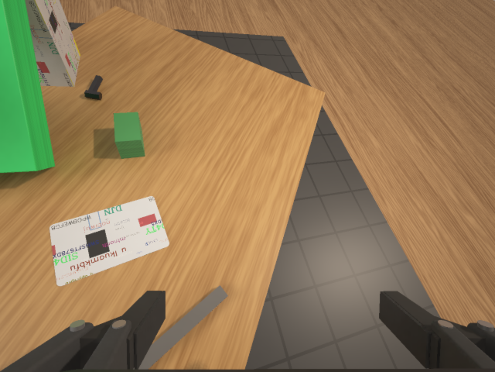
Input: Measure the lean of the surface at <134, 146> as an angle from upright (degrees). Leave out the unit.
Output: 0
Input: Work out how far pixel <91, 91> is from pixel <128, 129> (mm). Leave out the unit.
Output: 90
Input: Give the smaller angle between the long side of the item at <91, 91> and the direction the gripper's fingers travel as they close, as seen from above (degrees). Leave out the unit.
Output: 89
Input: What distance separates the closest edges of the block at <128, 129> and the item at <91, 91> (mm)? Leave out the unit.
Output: 52
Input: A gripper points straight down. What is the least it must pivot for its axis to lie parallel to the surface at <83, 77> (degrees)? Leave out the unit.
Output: 90
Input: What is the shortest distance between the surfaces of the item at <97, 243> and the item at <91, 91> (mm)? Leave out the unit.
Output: 141
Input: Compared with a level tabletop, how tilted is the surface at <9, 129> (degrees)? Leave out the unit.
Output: 42
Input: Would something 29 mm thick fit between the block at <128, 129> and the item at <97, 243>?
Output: Yes.
